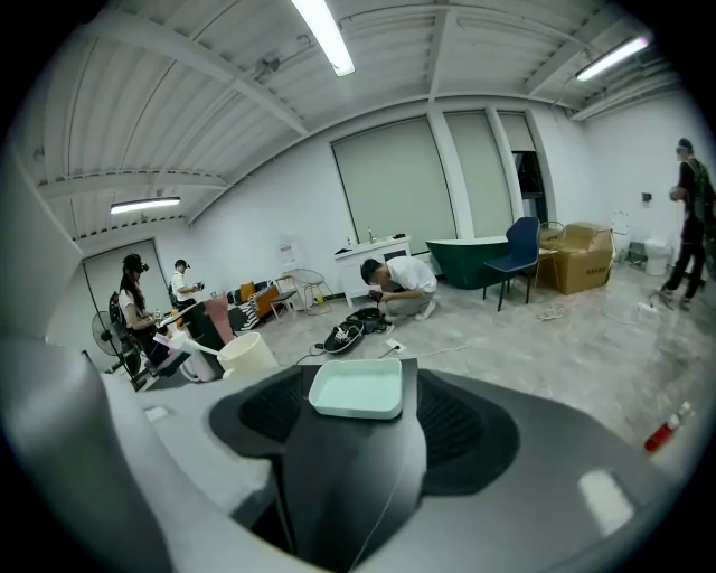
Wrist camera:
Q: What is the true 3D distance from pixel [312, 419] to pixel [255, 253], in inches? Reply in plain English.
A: distance from pixel [312, 419] to pixel [255, 253] is roughly 140.0 inches
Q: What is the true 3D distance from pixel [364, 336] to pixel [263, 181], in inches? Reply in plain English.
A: distance from pixel [364, 336] to pixel [263, 181] is roughly 123.8 inches
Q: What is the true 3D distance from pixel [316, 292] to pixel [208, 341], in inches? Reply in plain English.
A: distance from pixel [316, 292] to pixel [208, 341] is roughly 110.2 inches
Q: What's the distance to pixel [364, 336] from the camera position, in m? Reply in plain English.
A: The distance between the lens and pixel [364, 336] is 1.654 metres.
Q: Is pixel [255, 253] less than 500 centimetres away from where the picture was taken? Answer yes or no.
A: Yes.
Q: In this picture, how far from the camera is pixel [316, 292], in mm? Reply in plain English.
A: From the lens, pixel [316, 292] is about 3023 millimetres away.
